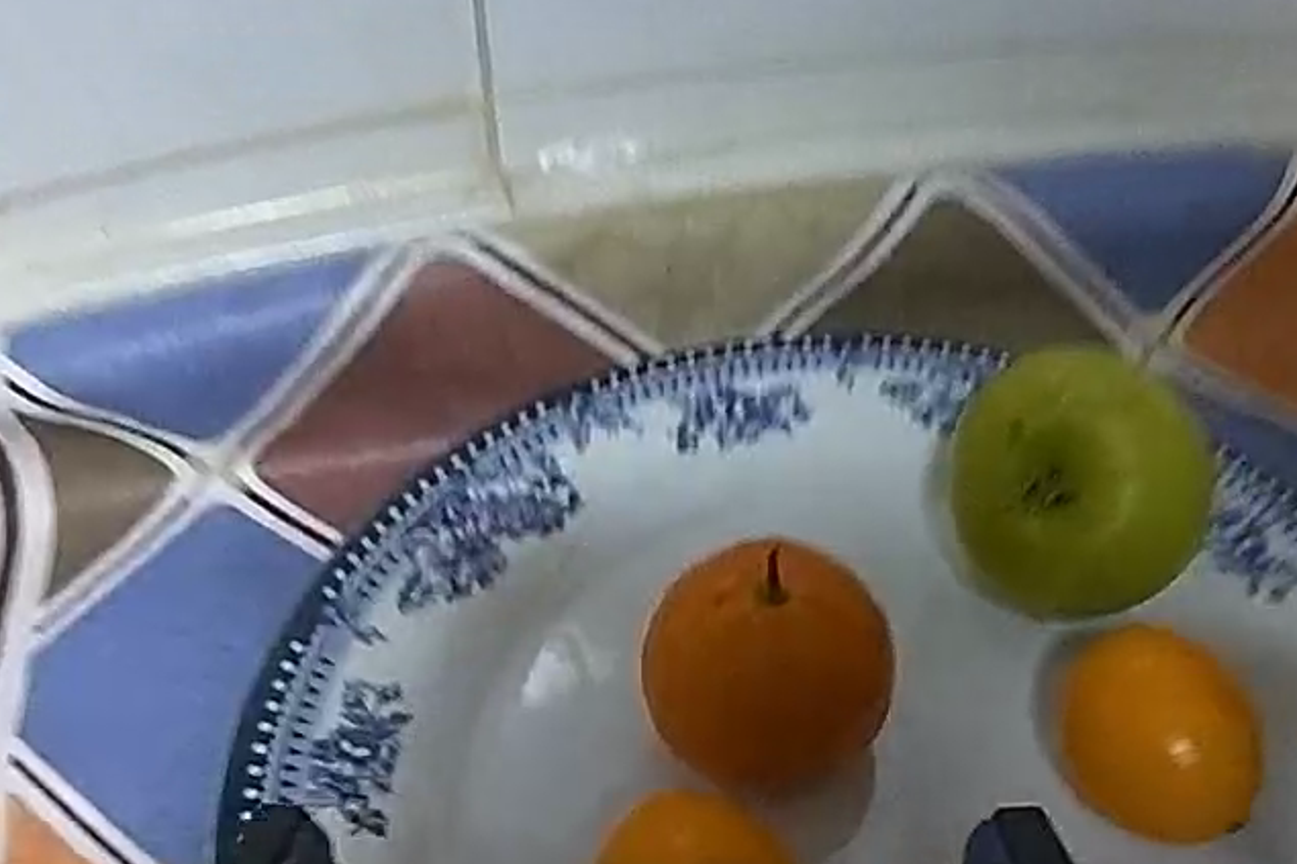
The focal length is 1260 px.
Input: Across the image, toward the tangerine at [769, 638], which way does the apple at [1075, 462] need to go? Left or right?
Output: left
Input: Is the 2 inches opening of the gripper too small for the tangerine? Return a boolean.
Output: false
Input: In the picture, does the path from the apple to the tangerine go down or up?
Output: down
